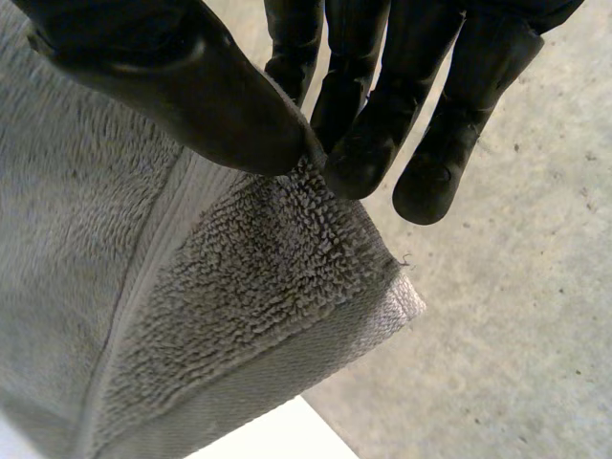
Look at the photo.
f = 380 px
viewer distance to point x=586, y=392:
59cm.
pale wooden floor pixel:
Not in view.
the floor @ x=535, y=288 distance from lens:
61cm.
line length point x=491, y=179 to point x=526, y=417:
40cm.
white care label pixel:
White care label not visible.
